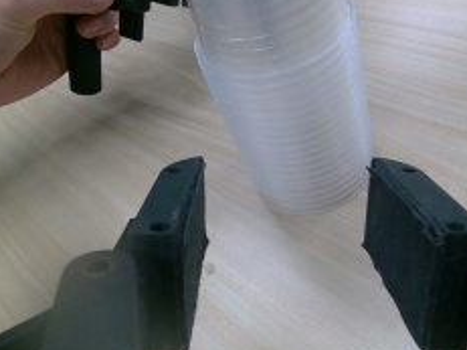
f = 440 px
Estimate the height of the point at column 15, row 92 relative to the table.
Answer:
roughly 5.7 centimetres
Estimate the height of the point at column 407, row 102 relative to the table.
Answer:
roughly 0.0 centimetres
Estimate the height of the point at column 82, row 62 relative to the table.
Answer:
roughly 5.3 centimetres
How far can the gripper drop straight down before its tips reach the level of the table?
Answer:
roughly 10.3 centimetres
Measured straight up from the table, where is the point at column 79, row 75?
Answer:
roughly 4.4 centimetres
